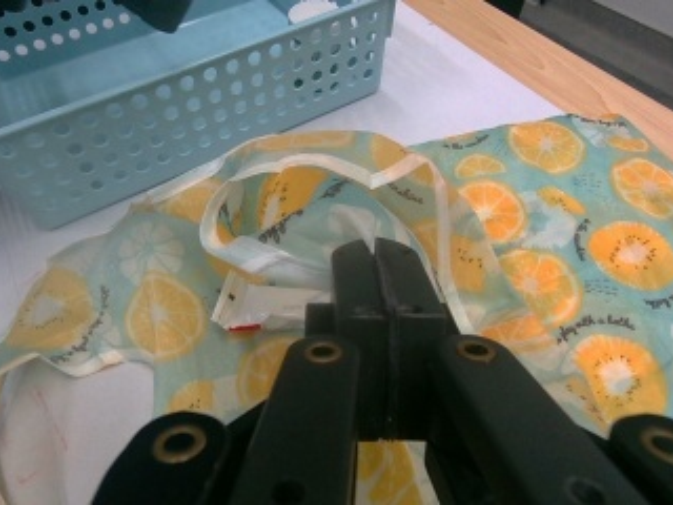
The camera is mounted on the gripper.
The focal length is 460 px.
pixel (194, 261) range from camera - 241 millimetres.
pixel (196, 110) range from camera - 286 millimetres.
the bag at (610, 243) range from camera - 270 millimetres.
